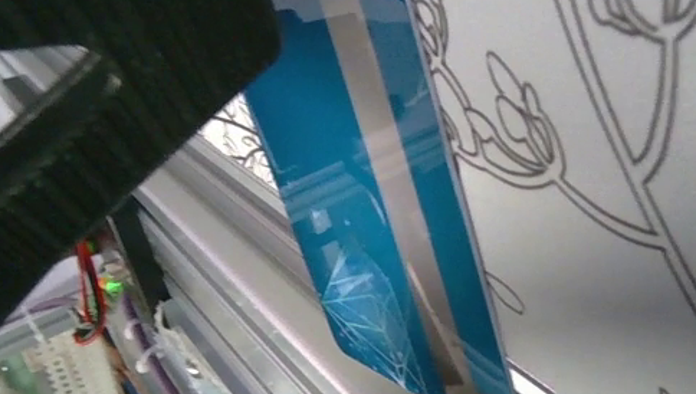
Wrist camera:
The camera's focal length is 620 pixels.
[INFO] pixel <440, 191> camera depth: 7.4 centimetres
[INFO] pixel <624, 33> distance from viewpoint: 4.5 centimetres
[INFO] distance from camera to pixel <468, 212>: 7.1 centimetres
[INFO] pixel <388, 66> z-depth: 7.3 centimetres
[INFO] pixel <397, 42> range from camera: 7.0 centimetres
